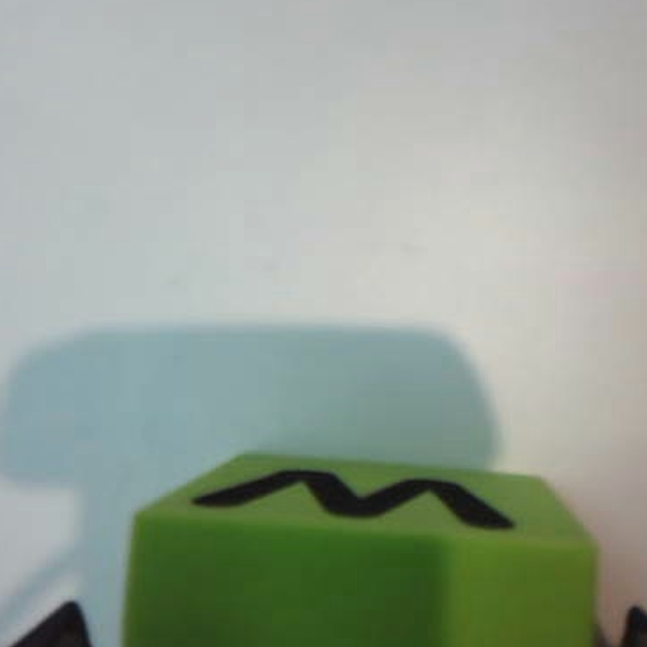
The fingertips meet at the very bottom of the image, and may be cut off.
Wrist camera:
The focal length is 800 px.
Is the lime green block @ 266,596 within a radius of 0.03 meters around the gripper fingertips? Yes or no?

Yes.

